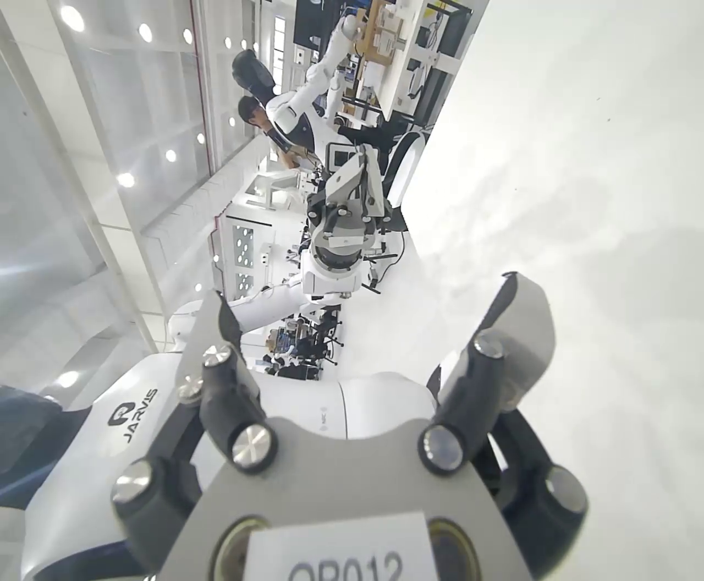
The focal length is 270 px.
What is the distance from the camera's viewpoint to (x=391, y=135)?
2165mm

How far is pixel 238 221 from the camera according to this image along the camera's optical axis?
576.3 cm

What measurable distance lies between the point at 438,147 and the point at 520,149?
23.3cm

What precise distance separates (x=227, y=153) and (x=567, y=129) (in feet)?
22.611

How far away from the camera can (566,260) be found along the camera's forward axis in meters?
0.219

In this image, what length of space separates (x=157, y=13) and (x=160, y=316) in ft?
15.811

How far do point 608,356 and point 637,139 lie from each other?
163 mm

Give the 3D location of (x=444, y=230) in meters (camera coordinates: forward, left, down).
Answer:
(0.425, -0.153, -0.080)

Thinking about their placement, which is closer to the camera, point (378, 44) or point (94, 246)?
point (378, 44)

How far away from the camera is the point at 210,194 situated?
512.3 centimetres

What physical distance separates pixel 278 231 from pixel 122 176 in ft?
9.298

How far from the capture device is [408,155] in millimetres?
1684

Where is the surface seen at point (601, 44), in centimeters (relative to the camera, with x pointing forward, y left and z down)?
(22.0, -22.1, -20.7)

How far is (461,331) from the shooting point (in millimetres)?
335

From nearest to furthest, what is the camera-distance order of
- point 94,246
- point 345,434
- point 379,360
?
point 345,434, point 379,360, point 94,246

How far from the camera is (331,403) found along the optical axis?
460mm

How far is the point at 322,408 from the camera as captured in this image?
45.0 cm

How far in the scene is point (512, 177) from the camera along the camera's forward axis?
297mm

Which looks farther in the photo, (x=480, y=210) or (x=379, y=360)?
(x=379, y=360)

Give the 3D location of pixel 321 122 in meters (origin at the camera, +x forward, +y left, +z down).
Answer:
(1.593, 0.216, -0.997)

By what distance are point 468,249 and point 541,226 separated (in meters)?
0.107

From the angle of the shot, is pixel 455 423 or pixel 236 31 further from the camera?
pixel 236 31

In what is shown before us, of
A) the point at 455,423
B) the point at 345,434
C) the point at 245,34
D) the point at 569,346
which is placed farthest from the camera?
the point at 245,34
